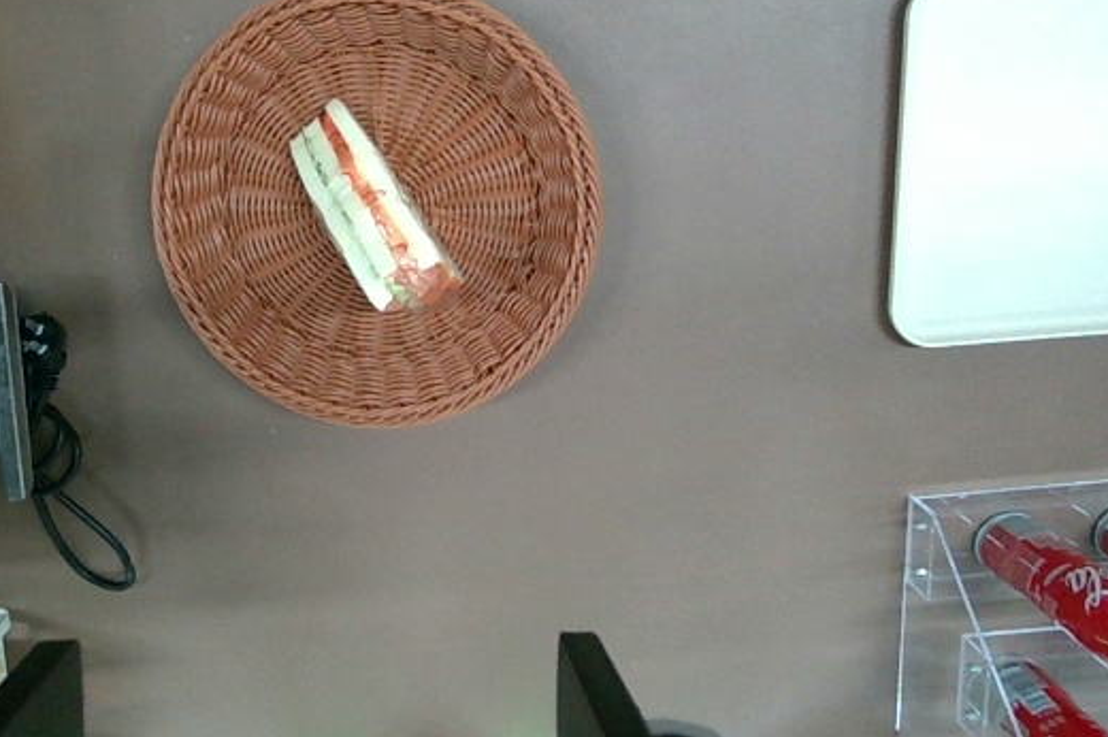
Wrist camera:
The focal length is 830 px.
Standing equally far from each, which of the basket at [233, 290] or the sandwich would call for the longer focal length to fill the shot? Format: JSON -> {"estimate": "the sandwich"}
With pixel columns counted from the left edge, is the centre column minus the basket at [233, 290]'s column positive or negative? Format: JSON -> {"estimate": "positive"}
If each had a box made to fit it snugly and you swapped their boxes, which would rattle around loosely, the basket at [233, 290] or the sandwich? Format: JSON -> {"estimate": "the sandwich"}
